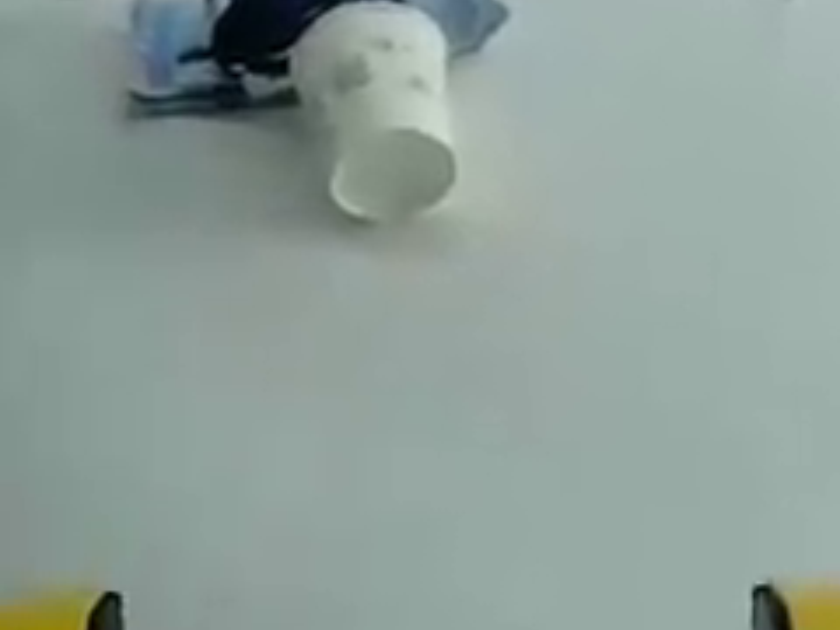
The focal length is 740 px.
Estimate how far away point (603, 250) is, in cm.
30.3
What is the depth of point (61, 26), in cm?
45.2
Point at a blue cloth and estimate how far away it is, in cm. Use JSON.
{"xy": [176, 85], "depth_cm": 36.9}
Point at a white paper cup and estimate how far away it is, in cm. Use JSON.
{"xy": [369, 61], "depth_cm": 29.4}
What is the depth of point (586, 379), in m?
0.260
